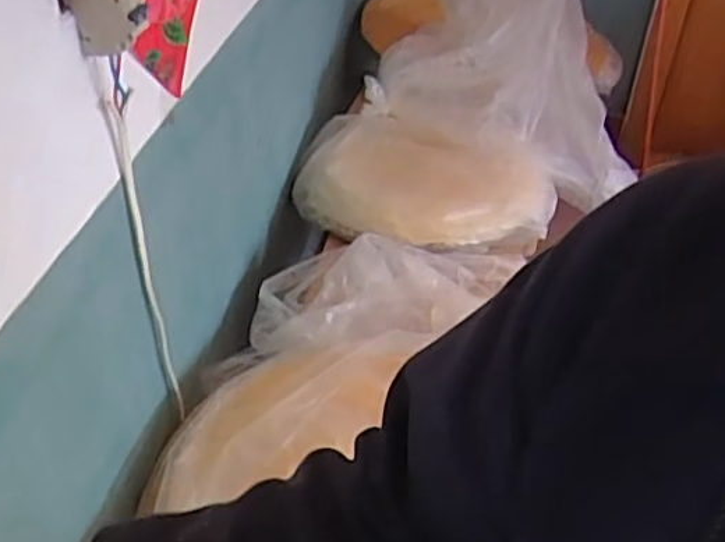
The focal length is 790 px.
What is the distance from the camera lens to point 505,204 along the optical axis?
60.56 inches

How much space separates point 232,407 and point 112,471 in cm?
20.2

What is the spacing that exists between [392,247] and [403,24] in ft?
3.069

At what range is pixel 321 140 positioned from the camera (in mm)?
1789

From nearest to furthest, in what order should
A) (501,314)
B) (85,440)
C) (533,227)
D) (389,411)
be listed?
(501,314), (389,411), (85,440), (533,227)

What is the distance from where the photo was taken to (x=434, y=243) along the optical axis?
151.2 centimetres

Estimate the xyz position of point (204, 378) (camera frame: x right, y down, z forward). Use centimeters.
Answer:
(-26.9, 18.2, 134.1)

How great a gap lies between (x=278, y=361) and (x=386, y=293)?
258mm

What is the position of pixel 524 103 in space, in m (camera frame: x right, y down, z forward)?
(0.353, -0.364, 1.707)

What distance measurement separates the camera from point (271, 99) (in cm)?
166.5

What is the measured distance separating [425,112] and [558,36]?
36.6 cm

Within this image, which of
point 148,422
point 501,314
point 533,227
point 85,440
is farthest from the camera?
point 533,227

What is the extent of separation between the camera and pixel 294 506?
0.431 meters

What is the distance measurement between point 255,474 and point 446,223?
691mm

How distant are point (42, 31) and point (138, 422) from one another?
578 millimetres

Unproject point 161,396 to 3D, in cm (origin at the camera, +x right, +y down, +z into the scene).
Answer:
(-30.7, 19.1, 120.1)

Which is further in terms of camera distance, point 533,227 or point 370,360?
point 533,227

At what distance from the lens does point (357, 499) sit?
0.429 meters

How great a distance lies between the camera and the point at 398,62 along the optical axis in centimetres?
177.6

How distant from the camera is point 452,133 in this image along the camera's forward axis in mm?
1672

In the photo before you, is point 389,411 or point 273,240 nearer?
point 389,411

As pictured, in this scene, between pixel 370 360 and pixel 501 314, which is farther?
pixel 370 360

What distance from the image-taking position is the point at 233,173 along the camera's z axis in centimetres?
171.1
